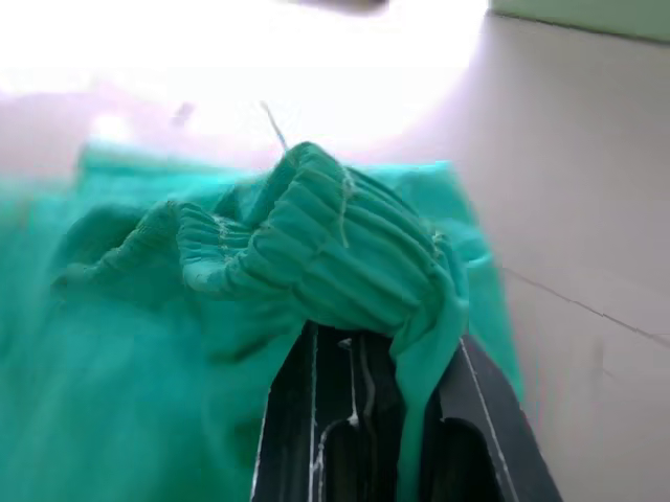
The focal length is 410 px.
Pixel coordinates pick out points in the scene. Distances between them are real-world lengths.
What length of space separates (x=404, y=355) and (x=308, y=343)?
0.015 meters

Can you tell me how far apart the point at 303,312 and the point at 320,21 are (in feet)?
1.058

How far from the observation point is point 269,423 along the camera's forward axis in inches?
2.24

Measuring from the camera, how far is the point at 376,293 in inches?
2.58

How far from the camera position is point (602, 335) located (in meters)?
0.131

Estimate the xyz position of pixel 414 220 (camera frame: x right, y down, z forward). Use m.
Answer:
(0.014, -0.005, 0.071)

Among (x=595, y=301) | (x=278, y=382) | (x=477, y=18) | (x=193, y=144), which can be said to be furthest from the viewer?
(x=477, y=18)

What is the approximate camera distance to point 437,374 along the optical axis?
0.198 feet

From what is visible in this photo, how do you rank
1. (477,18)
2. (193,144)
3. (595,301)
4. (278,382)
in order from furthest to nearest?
(477,18)
(193,144)
(595,301)
(278,382)

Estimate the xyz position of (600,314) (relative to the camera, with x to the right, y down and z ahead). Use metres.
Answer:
(0.090, 0.021, 0.136)

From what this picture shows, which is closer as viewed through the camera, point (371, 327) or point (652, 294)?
point (371, 327)

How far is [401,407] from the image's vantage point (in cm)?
6.1

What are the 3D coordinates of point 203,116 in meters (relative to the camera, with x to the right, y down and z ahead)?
(-0.082, -0.084, 0.252)

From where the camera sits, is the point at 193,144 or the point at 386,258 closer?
the point at 386,258

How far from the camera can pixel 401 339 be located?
0.064 meters

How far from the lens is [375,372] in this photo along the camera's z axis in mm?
62

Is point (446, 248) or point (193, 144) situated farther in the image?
point (193, 144)

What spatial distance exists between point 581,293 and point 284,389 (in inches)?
4.92

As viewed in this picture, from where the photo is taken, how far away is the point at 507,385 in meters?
0.061

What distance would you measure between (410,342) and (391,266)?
0.041 feet

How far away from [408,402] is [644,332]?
0.374 ft

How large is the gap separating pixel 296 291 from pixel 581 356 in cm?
10.6

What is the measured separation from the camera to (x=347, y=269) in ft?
0.218
